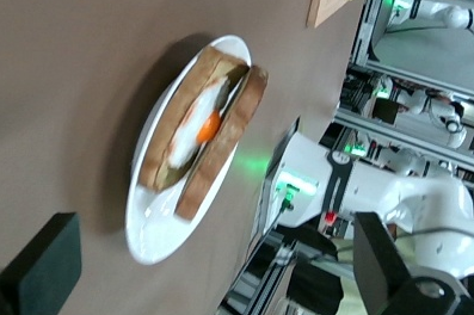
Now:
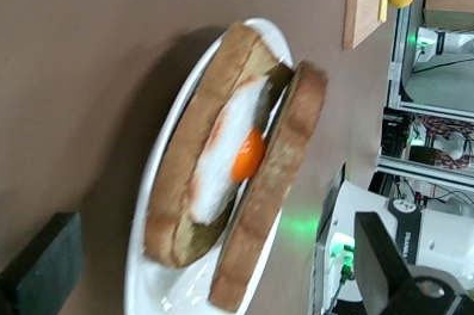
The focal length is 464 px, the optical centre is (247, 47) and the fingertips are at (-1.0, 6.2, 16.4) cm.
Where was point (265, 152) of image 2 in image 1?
[219, 127]
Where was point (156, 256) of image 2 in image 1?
[145, 184]
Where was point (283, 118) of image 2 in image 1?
[234, 106]
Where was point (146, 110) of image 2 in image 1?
[145, 95]
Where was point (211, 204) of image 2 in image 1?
[182, 156]
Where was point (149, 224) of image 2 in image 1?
[143, 166]
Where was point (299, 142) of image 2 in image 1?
[241, 125]
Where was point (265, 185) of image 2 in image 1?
[216, 149]
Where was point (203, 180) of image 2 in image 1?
[178, 143]
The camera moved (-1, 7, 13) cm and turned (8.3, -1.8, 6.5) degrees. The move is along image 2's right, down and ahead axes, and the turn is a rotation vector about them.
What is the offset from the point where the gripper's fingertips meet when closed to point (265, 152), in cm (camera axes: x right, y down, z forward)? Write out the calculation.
In image 1: (219, 127)
Lens distortion: small
Without the rotation = (219, 127) rotated by (-8.3, 1.8, -6.5) degrees = (246, 200)
Disparity in y = 200 − 152 = 48 px
Pixels from centre = 200 − 47 = 153 px
Depth = (focal length × move down − pixels from centre × move ahead) / disparity = (464 × 7 − 153 × 13) / 48 = (3248 − 1989) / 48 = 1259 / 48 = 26.2 cm
Right of the camera = (x − centre x) × depth / focal length = (265 − 247) × 26.2 / 464 = 1.0 cm
Down from the camera = (y − centre y) × depth / focal length = (152 − 47) × 26.2 / 464 = 5.9 cm
From the fingertips = (right, down, depth) − fingertips = (1.0, 5.9, 26.2) − (-1.0, 6.2, 16.4) = (2.0, -0.3, 9.8) cm
If I closed now, would that point be between the fingertips? no
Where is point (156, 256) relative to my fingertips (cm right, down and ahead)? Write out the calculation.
In image 1: (145, 184)
Lens distortion: small
Without the rotation = (145, 184) rotated by (-8.3, 1.8, -6.5) degrees = (176, 270)
Disparity in x = 176 − 156 = 20 px
Pixels from centre = 176 − 247 = -71 px
Depth = (focal length × move right − pixels from centre × move ahead) / disparity = (464 × (-1) − (-71) × 13) / 20 = (-464 − (-923)) / 20 = 459 / 20 = 22.9 cm
Right of the camera = (x − centre x) × depth / focal length = (156 − 247) × 22.9 / 464 = -4.5 cm
Down from the camera = (y − centre y) × depth / focal length = (256 − 47) × 22.9 / 464 = 10.3 cm
From the fingertips = (right, down, depth) − fingertips = (-4.5, 10.3, 22.9) − (-1.0, 6.2, 16.4) = (-3.5, 4.1, 6.5) cm
If I closed now, would that point be between the fingertips? no
